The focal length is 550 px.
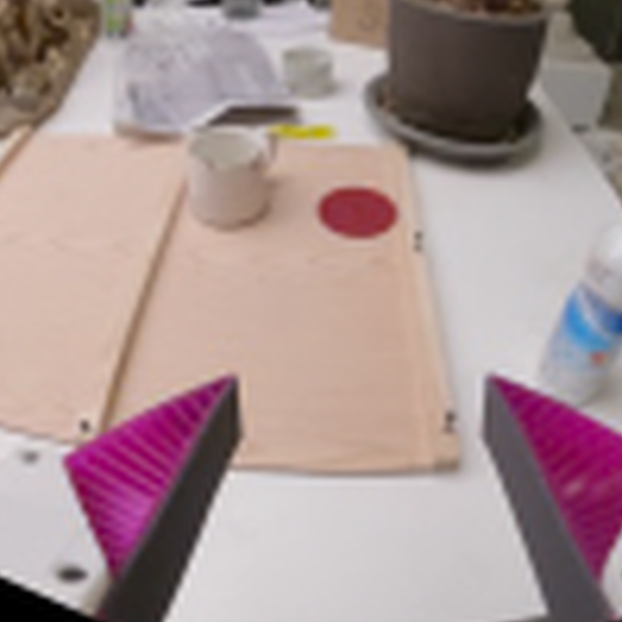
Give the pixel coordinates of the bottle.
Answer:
(612, 279)

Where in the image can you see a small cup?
(235, 166)

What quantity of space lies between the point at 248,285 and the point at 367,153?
279 millimetres

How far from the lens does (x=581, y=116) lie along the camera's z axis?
222.2 centimetres

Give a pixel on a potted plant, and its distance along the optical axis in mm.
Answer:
(468, 15), 558 mm

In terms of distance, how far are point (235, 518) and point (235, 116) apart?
0.586m

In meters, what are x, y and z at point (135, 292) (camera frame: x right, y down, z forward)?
(-0.166, -0.012, 0.502)

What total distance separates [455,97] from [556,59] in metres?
1.926

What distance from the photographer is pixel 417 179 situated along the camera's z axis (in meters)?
0.673

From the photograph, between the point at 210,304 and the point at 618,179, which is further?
the point at 618,179

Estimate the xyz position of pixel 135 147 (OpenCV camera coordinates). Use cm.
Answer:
(-24.3, -21.1, 69.7)

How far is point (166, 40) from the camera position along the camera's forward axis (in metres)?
0.930

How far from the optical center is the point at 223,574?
1.147ft

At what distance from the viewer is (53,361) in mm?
458

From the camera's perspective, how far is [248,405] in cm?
44.6

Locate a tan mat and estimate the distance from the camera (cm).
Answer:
(172, 285), 53.1 cm

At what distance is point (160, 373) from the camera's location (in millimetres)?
462

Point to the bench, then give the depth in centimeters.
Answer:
(348, 562), 36.0 centimeters

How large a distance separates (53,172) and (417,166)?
1.591 ft

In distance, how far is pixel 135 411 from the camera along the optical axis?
17.16 inches

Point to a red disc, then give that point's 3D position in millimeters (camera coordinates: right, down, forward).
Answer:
[361, 216], at (56, -105, 609)

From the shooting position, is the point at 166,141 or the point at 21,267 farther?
the point at 166,141

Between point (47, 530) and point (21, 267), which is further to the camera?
point (21, 267)
